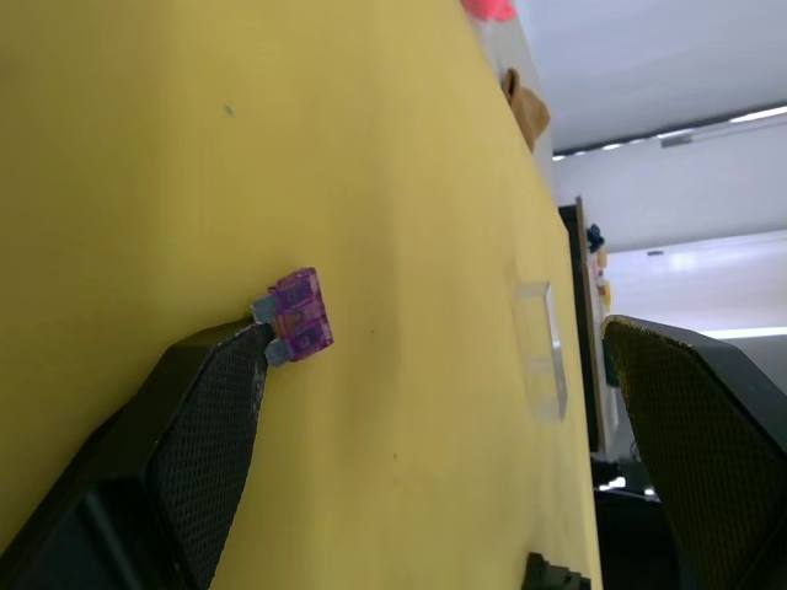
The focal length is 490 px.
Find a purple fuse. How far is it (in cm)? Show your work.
Pixel: (296, 315)
Endpoints: (280, 279), (305, 358)
Size in the image = √((305 − 280)² + (358 − 279)²) = 83 px
True size ≈ 1.7 cm
Depth = focal length × true size ÷ size in the image = 490 × 1.7 ÷ 83 = 10.0 cm
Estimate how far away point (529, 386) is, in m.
0.335
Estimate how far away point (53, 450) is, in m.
0.064
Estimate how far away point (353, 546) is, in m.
0.119
